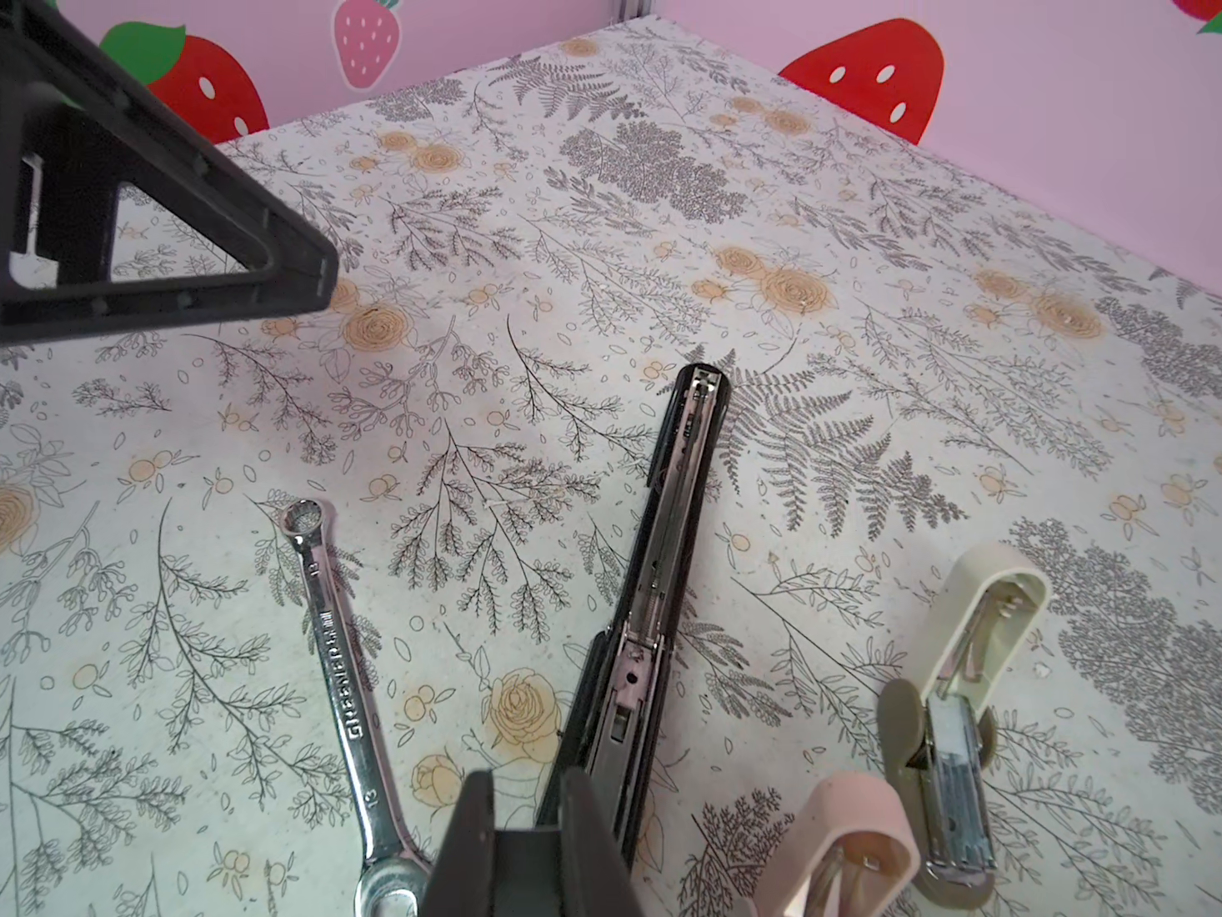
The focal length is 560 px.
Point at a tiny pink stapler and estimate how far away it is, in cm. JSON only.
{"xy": [842, 866], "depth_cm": 15.1}
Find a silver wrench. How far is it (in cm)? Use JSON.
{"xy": [392, 863], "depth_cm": 18.6}
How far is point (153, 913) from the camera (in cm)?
18.1
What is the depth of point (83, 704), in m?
0.215
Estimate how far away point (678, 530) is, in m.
0.232
